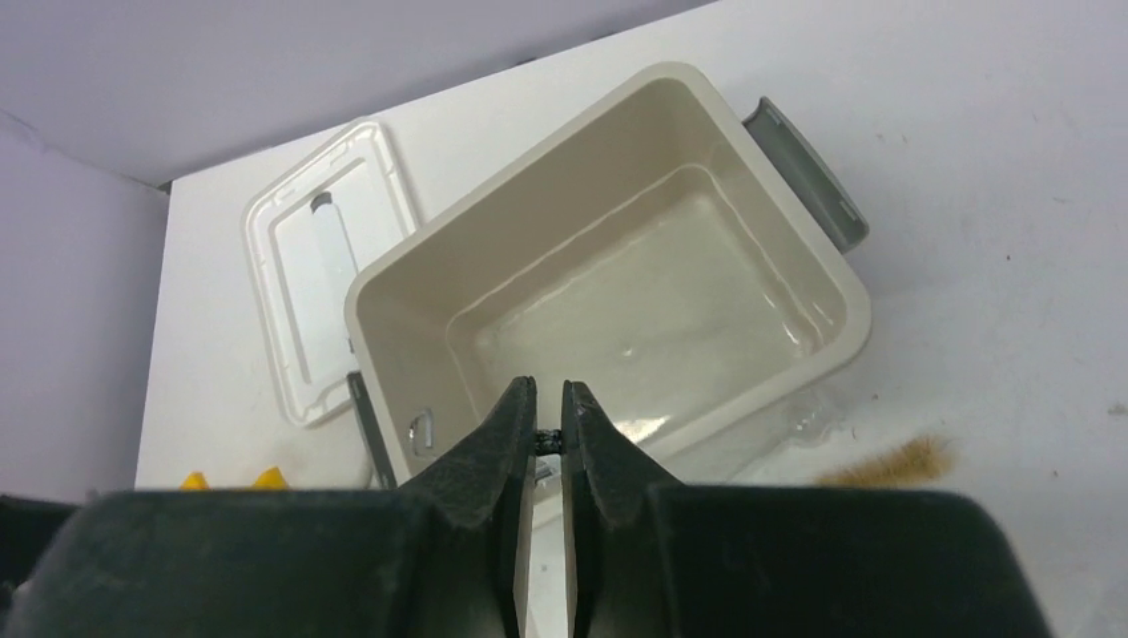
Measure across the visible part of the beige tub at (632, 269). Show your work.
True size ≈ 29.3 cm
Edges: (391, 468), (787, 185)
Size in pixels = √((787 - 391)² + (468 - 185)²) = 487 px
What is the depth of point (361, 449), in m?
0.561
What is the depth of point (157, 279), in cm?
78.8
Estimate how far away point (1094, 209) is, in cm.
37.1
